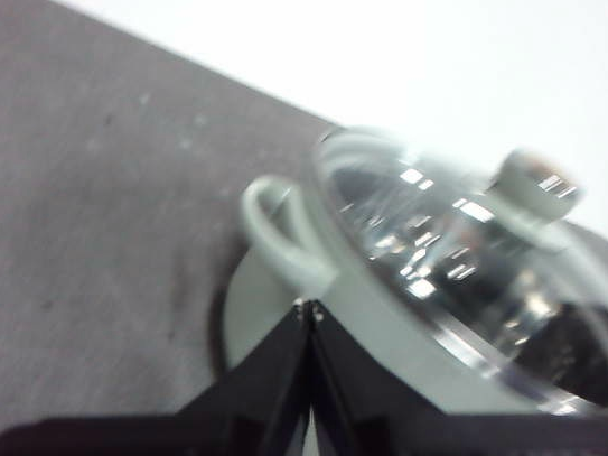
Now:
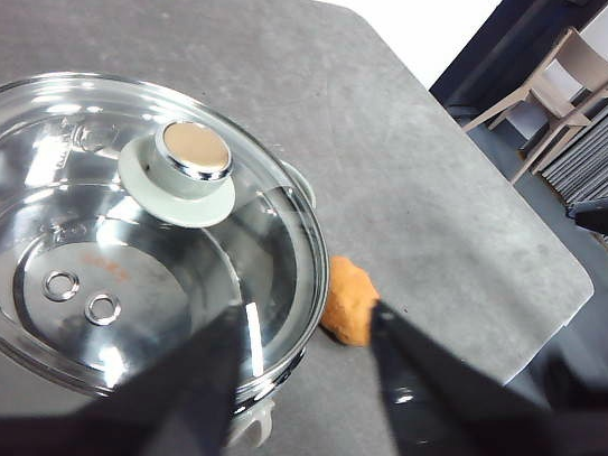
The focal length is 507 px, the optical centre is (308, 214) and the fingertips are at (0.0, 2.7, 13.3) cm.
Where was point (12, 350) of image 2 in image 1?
[381, 271]
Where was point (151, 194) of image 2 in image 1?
[498, 203]
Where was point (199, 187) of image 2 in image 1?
[546, 202]
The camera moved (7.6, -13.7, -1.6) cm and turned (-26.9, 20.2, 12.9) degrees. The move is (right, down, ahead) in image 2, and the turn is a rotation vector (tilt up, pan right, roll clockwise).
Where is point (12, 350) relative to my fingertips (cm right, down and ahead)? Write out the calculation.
In image 1: (381, 271)
Lens distortion: small
Without the rotation = (381, 271) rotated by (26.9, -20.2, -12.9) degrees = (180, 25)
Disparity in y = 25 - 350 = -325 px
Pixels from centre = 25 - 214 = -189 px
Depth = (focal length * move down - pixels from centre * move ahead) / disparity = (507 * (-13.7) - (-189) * (-1.6)) / (-325) = (-6945.9 - 302.4) / (-325) = -7248.3 / (-325) = 22.3 cm
Right of the camera = (x - centre x) * depth / focal length = (12 - 308) * 22.3 / 507 = -13.0 cm
Down from the camera = (y - centre y) * depth / focal length = (350 - 214) * 22.3 / 507 = 6.0 cm
Offset = (right, down, depth) - fingertips = (-13.0, 6.0, 22.3) - (0.0, 2.7, 13.3) = (-13.0, 3.3, 9.0) cm
Between the fingers? no
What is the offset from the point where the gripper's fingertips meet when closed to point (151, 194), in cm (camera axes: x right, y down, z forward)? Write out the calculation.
In image 1: (498, 203)
Lens distortion: small
Without the rotation = (498, 203) rotated by (26.9, -20.2, -12.9) degrees = (286, -75)
Disparity in y = -75 - 194 = -269 px
Pixels from centre = -75 - 214 = -289 px
Depth = (focal length * move down - pixels from centre * move ahead) / disparity = (507 * (-13.7) - (-289) * (-1.6)) / (-269) = (-6945.9 - 462.4) / (-269) = -7408.3 / (-269) = 27.5 cm
Right of the camera = (x - centre x) * depth / focal length = (151 - 308) * 27.5 / 507 = -8.5 cm
Down from the camera = (y - centre y) * depth / focal length = (194 - 214) * 27.5 / 507 = -1.1 cm
Offset = (right, down, depth) - fingertips = (-8.5, -1.1, 27.5) - (0.0, 2.7, 13.3) = (-8.5, -3.8, 14.2) cm
Between the fingers? no
